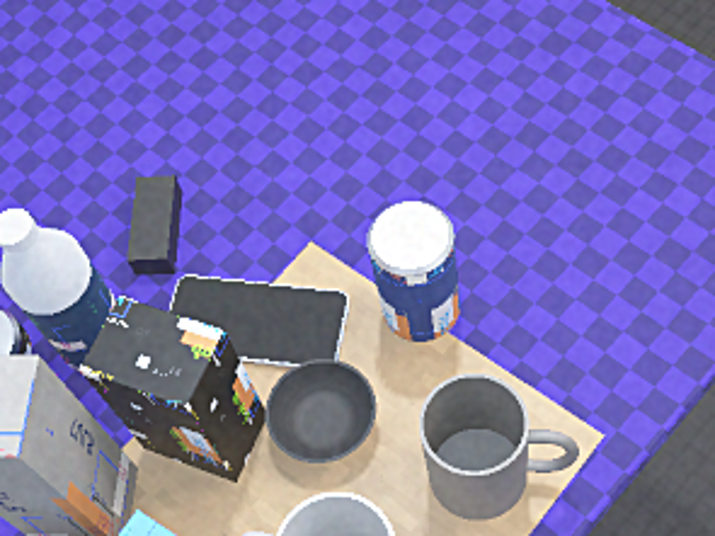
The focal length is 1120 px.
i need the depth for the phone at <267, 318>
95.9 cm
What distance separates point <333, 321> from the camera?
95.0 cm
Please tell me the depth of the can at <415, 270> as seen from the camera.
83.5 cm
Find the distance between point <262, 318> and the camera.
95.9 cm
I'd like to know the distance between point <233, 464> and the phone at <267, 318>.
13.9 cm
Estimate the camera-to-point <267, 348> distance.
94.5 cm
